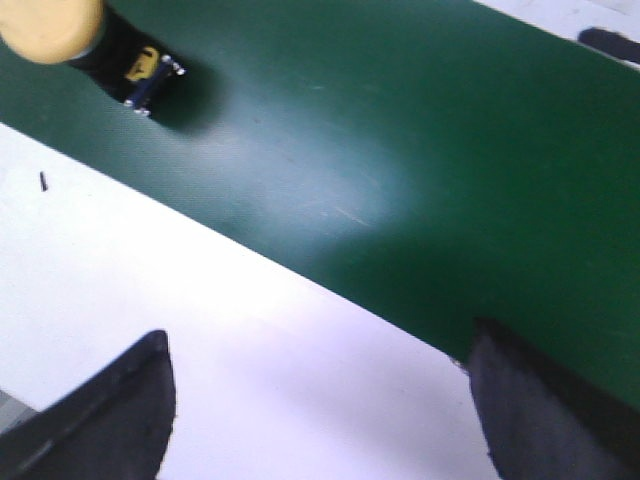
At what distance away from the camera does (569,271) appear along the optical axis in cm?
21.5

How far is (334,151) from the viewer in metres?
0.23

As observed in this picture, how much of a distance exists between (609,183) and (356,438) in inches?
7.53

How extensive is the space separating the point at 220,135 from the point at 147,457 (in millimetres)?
159

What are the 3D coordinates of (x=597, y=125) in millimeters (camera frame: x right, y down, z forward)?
(121, -45, 215)

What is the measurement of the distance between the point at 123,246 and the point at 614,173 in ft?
0.88

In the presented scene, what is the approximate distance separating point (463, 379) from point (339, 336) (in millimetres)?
75

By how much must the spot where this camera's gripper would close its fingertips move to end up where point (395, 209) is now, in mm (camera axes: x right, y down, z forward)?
(33, -41, 106)

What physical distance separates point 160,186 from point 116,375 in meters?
0.15

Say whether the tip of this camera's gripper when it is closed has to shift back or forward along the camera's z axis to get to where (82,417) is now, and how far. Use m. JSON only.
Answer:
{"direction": "back", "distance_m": 0.039}

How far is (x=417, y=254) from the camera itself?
22.1cm

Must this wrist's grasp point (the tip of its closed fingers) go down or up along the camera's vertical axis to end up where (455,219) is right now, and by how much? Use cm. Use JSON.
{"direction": "up", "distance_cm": 3.6}

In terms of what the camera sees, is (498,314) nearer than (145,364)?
No

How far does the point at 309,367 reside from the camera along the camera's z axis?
11.58 inches

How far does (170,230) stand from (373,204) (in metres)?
0.14

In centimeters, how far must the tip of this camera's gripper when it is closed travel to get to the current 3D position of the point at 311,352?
18.3

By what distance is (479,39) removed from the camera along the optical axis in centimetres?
22.0

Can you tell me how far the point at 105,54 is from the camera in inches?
7.03

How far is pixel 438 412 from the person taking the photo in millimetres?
286

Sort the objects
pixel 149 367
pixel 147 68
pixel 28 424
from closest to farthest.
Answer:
pixel 28 424, pixel 149 367, pixel 147 68

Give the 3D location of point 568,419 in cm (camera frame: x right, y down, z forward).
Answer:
(3.8, 2.9, 7.5)

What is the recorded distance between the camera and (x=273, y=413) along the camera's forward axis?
0.30 metres

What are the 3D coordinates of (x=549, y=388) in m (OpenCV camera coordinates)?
(0.039, 0.027, 0.083)

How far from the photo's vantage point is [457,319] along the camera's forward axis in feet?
0.72

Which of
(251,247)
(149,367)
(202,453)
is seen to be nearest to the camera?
(149,367)

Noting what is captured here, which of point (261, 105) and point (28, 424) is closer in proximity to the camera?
point (28, 424)
